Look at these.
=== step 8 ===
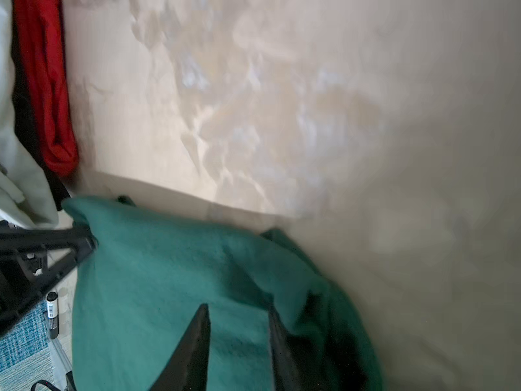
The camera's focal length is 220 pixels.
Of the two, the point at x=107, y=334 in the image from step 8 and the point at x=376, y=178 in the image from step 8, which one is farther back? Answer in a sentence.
As for the point at x=107, y=334 in the image from step 8 and the point at x=376, y=178 in the image from step 8, the farther away is the point at x=107, y=334 in the image from step 8.
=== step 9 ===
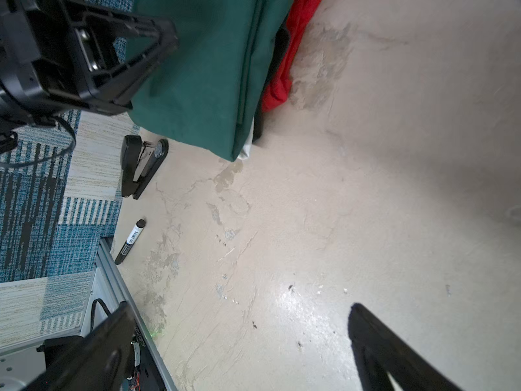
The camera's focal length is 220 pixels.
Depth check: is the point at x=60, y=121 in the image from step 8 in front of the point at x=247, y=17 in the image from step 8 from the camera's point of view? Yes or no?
No
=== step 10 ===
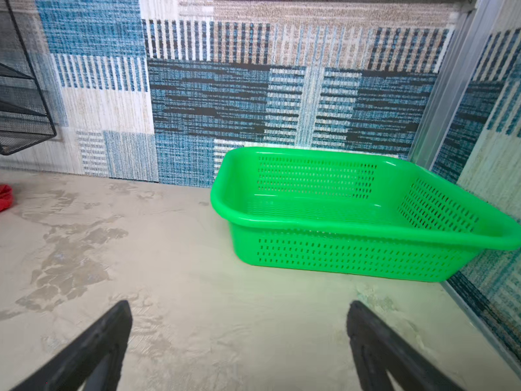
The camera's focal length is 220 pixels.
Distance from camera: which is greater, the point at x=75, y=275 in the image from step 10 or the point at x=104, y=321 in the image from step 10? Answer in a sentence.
Of the point at x=75, y=275 in the image from step 10 and the point at x=104, y=321 in the image from step 10, the more remote from the camera is the point at x=75, y=275 in the image from step 10.
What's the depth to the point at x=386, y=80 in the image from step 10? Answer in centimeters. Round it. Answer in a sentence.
The depth of the point at x=386, y=80 in the image from step 10 is 43 cm.
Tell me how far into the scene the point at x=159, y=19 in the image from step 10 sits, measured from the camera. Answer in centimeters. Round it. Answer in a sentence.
Seen from the camera, the point at x=159, y=19 in the image from step 10 lies at a depth of 40 cm.
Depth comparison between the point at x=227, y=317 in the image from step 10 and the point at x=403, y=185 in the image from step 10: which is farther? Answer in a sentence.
Given the point at x=227, y=317 in the image from step 10 and the point at x=403, y=185 in the image from step 10, the farther one from the lens is the point at x=403, y=185 in the image from step 10.
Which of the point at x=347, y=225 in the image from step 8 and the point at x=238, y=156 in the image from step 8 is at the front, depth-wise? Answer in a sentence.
Of the point at x=347, y=225 in the image from step 8 and the point at x=238, y=156 in the image from step 8, the camera is closer to the point at x=347, y=225 in the image from step 8.
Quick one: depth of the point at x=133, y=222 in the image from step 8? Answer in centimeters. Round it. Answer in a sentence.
The z-distance from the camera to the point at x=133, y=222 in the image from step 8 is 15 cm.
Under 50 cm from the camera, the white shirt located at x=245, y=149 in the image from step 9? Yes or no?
Yes
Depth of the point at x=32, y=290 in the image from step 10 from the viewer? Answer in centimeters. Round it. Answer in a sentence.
From where the picture was taken, the point at x=32, y=290 in the image from step 10 is about 24 cm away.
